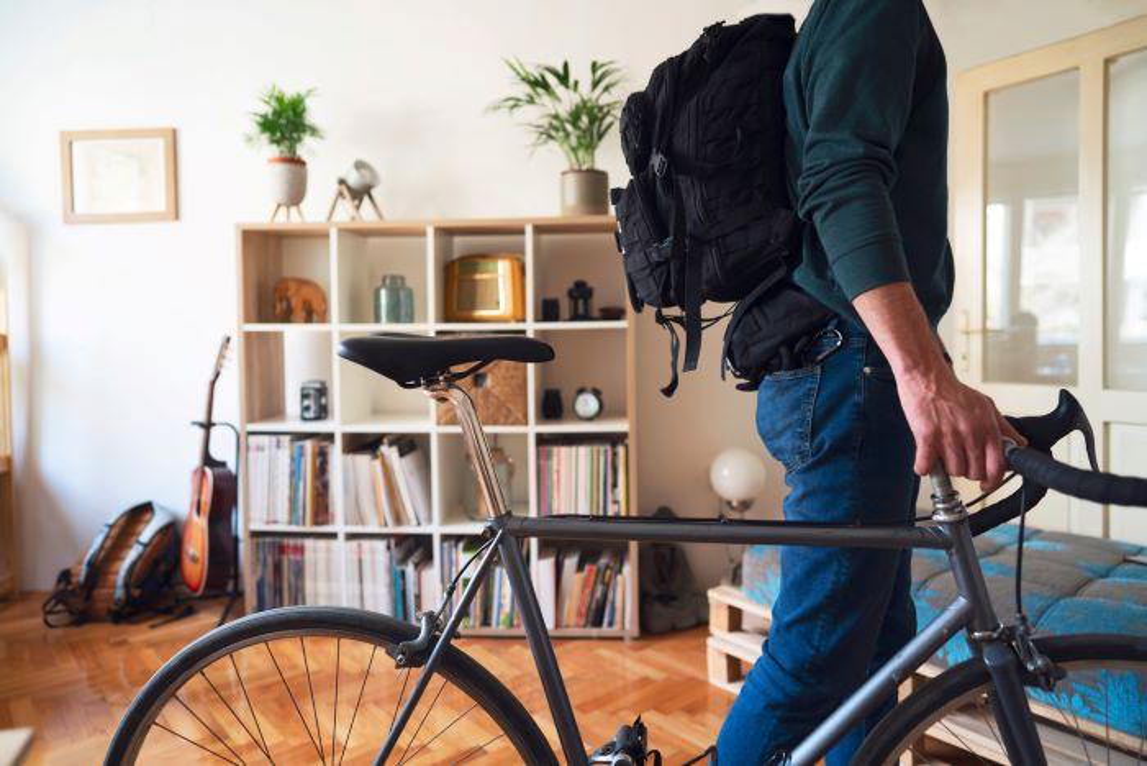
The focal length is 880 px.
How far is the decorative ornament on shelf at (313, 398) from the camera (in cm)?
298.6
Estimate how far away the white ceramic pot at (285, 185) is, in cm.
291.4
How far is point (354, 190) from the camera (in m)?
2.922
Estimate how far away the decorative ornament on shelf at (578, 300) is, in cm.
291.0
